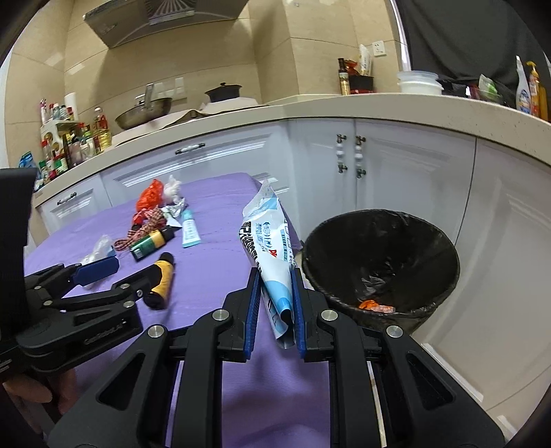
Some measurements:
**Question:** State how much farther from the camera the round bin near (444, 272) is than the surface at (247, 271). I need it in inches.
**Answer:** 2.2 inches

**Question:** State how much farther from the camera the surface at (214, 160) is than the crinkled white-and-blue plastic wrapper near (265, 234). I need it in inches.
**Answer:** 25.5 inches

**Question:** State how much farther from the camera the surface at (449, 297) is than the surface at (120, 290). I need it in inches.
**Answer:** 10.1 inches

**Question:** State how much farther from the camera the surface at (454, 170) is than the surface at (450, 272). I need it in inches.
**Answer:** 2.1 inches

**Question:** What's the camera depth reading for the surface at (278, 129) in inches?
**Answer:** 33.3 inches

